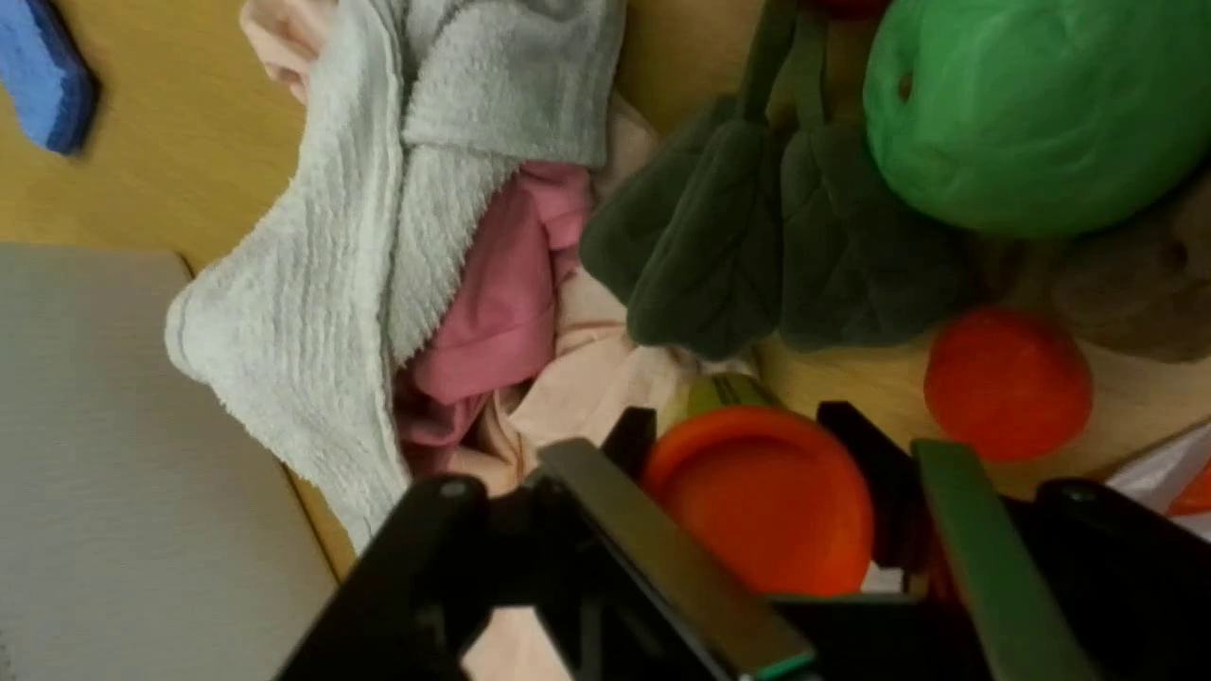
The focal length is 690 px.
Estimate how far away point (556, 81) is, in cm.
24.0
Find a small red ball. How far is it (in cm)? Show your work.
Pixel: (1009, 384)
Edge pixels: (990, 461), (1027, 315)
Span in the image = sqrt((1027 - 990)**2 + (461 - 315)**2) = 151 px
Real span ~ 4.5 cm
Depth = focal length * real span / span in the image = 690 * 4.5 / 151 = 20.6 cm
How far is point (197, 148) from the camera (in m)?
0.42
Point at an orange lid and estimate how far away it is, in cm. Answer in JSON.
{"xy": [761, 501], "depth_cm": 12.8}
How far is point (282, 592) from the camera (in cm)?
36.5
